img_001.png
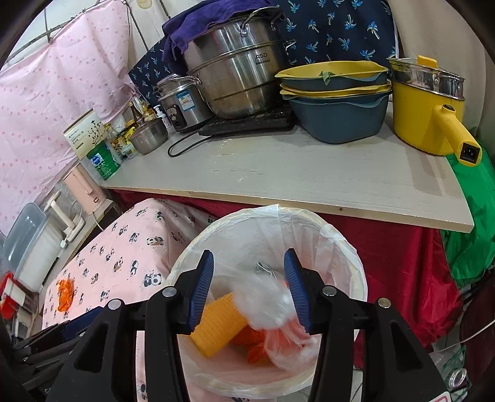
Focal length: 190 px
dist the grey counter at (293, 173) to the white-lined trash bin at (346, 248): 154 millimeters
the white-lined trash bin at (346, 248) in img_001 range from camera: 192 millimeters
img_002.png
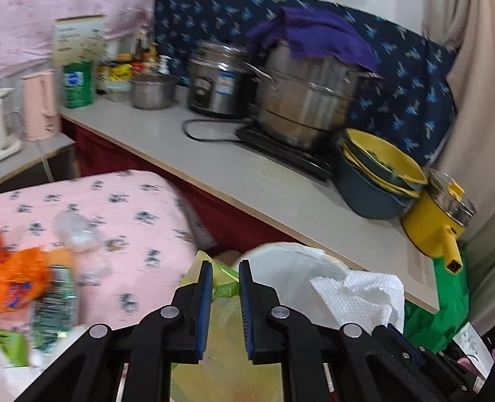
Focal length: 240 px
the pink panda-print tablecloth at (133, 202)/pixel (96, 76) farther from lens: Pixel (96, 76)
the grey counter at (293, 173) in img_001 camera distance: 302 millimeters
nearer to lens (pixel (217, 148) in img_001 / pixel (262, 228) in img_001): Pixel (262, 228) in img_001
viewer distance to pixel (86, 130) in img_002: 623 millimeters
